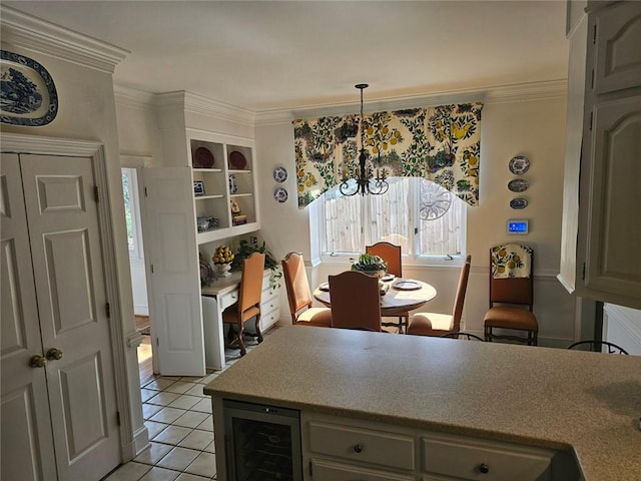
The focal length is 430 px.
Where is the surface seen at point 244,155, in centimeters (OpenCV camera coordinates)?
(-90, -101, 511)

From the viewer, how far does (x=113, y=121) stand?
2.66m

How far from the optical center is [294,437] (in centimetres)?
178

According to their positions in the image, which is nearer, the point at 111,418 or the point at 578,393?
the point at 578,393

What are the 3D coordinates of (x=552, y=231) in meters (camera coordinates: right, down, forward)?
(2.27, -0.08, 4.22)

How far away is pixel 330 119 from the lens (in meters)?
4.73

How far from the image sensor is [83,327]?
2500 mm

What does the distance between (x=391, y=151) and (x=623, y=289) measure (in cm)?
325

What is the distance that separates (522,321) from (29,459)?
148 inches

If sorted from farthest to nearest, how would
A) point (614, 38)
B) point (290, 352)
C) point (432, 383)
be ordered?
point (290, 352) → point (432, 383) → point (614, 38)

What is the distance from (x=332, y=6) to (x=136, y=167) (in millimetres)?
2391

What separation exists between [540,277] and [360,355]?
293cm

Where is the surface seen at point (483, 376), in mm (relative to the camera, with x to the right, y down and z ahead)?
(712, 594, 1884)

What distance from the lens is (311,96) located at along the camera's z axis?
418 cm

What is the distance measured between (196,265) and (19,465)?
1974 millimetres

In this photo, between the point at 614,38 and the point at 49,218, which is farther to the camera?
the point at 49,218

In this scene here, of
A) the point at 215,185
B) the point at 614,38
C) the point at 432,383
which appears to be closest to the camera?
the point at 614,38

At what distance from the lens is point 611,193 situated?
1538 mm

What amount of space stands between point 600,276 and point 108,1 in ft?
7.78

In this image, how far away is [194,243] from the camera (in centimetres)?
382

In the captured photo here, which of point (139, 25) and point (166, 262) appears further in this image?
point (166, 262)

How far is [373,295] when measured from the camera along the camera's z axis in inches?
131

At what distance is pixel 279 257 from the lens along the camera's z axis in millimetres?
5273
